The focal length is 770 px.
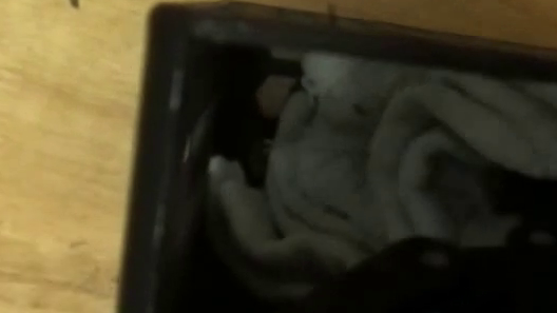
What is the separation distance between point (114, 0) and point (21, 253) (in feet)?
0.263

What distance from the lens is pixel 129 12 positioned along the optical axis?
23.1 centimetres

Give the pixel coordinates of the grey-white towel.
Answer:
[345, 158]

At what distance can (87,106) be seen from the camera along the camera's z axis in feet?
0.779

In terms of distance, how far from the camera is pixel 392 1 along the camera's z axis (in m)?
0.231

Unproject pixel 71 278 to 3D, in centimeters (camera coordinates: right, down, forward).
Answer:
(-6.1, 3.6, 24.9)

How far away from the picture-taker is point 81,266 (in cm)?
24.8

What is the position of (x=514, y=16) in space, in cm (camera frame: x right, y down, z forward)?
(7.3, -4.4, 23.2)

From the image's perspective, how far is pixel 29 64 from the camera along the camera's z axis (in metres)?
0.235

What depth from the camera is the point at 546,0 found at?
9.09 inches

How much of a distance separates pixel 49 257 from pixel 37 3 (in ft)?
0.247

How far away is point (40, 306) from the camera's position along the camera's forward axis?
0.250 meters

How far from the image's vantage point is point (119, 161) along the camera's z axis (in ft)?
0.791
